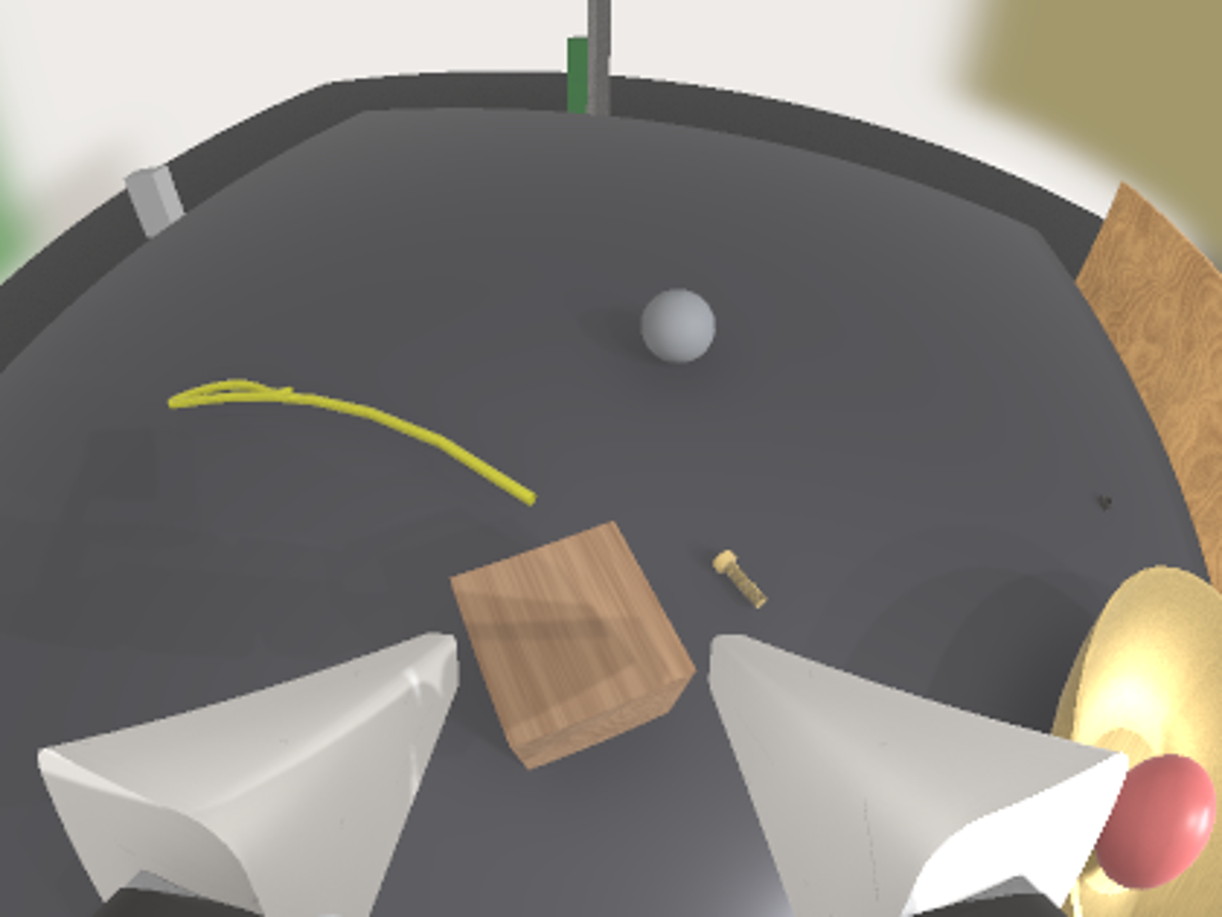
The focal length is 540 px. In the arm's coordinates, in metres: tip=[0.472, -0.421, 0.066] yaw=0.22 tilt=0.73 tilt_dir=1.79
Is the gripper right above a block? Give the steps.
Block: pixel (571, 644)
Going straight down, the gripper lands at: (583, 689)
Error right in the picture ≈ -0.003 m
Error up in the picture ≈ 0.012 m
Picture right, in the arm's axes = (cos(yaw), sin(yaw)) = (cos(0.22), sin(0.22)) = (0.976, 0.218)
Picture up, in the arm's axes = (-sin(yaw), cos(yaw)) = (-0.218, 0.976)
Move = error right · picture right + error up · picture up = -0.003 · (0.976, 0.218) + 0.012 · (-0.218, 0.976) = (-0.006, 0.011) m
Goal = tip + move = (0.472, -0.421) + (-0.006, 0.011) = (0.466, -0.410) m
Length of the move = √((-0.006)² + 0.011²) = 0.013 m
Lined up (within 0.02 m)? 0.013 < 0.02, so yes
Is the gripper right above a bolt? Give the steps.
Bolt: pixel (737, 577)
Going straight down, the gripper lands at: (583, 689)
Error right in the picture ≈ 0.060 m
Error up in the picture ≈ 0.055 m
Picture right, in the arm's axes = (cos(yaw), sin(yaw)) = (cos(0.22), sin(0.22)) = (0.976, 0.218)
Picture up, in the arm's axes = (-sin(yaw), cos(yaw)) = (-0.218, 0.976)
Move = error right · picture right + error up · picture up = 0.060 · (0.976, 0.218) + 0.055 · (-0.218, 0.976) = (0.047, 0.067) m
Goal = tip + move = (0.472, -0.421) + (0.047, 0.067) = (0.519, -0.354) m
Length of the move = √(0.047² + 0.067²) = 0.082 m
Lined up (within 0.02 m)? 0.082 ≥ 0.02, so no
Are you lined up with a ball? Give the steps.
Ball: pixel (679, 327)
Going straight down, the gripper lands at: (583, 689)
Error right in the picture ≈ 0.046 m
Error up in the picture ≈ 0.179 m
Picture right, in the arm's axes = (cos(yaw), sin(yaw)) = (cos(0.22), sin(0.22)) = (0.976, 0.218)
Picture up, in the arm's axes = (-sin(yaw), cos(yaw)) = (-0.218, 0.976)
Move = error right · picture right + error up · picture up = 0.046 · (0.976, 0.218) + 0.179 · (-0.218, 0.976) = (0.006, 0.185) m
Goal = tip + move = (0.472, -0.421) + (0.006, 0.185) = (0.478, -0.236) m
Length of the move = √(0.006² + 0.185²) = 0.185 m
Lined up (within 0.02 m)? 0.185 ≥ 0.02, so no
